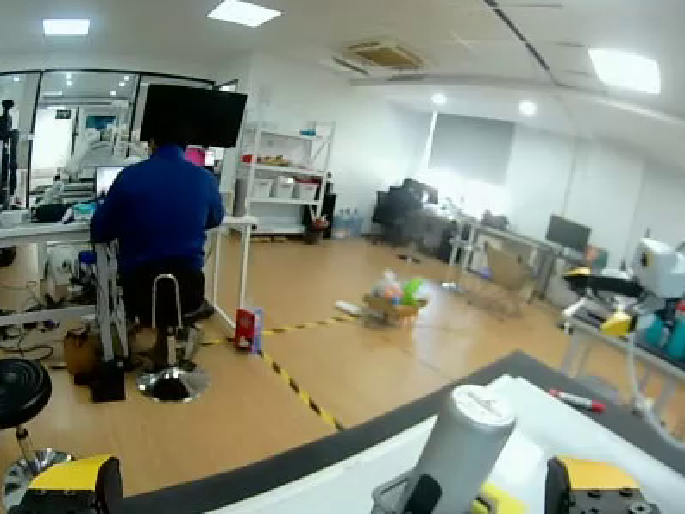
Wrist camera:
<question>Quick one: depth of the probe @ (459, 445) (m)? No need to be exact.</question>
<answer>Around 0.18 meters.</answer>
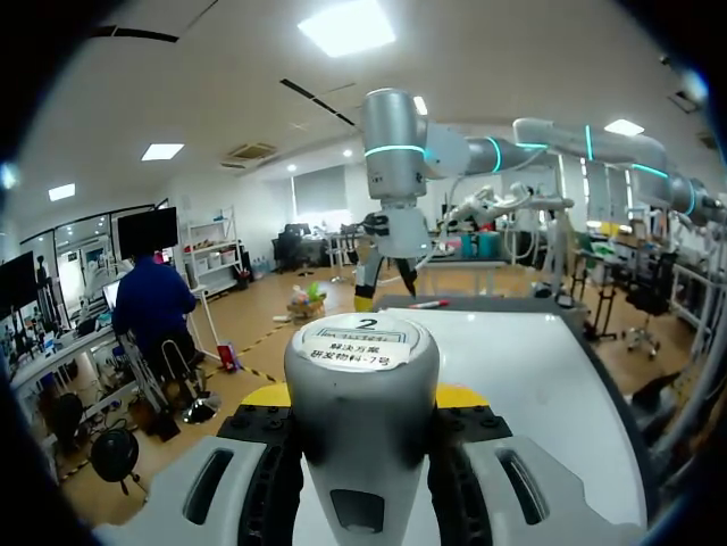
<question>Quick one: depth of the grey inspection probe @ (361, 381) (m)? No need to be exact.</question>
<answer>Around 0.06 meters.</answer>
